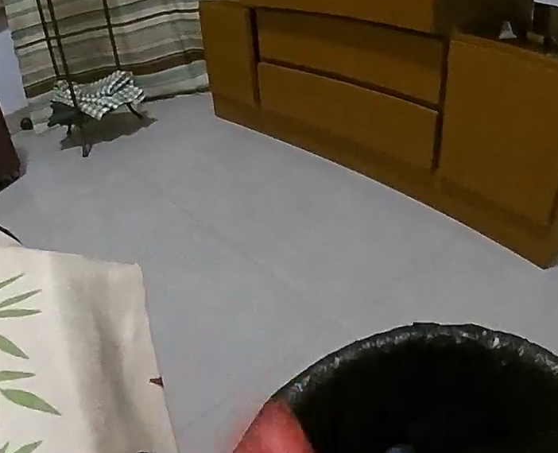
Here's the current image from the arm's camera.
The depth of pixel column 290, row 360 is 91 centimetres.
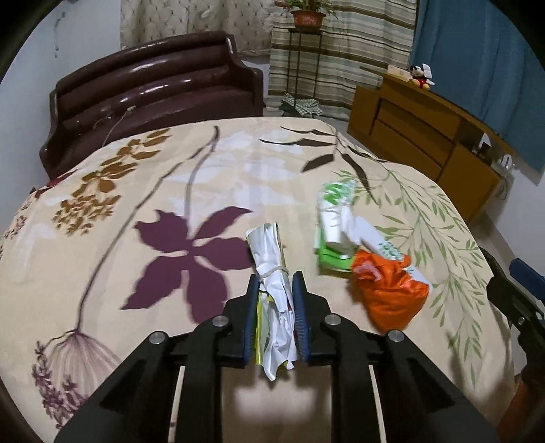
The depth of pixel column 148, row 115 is 114 centimetres.
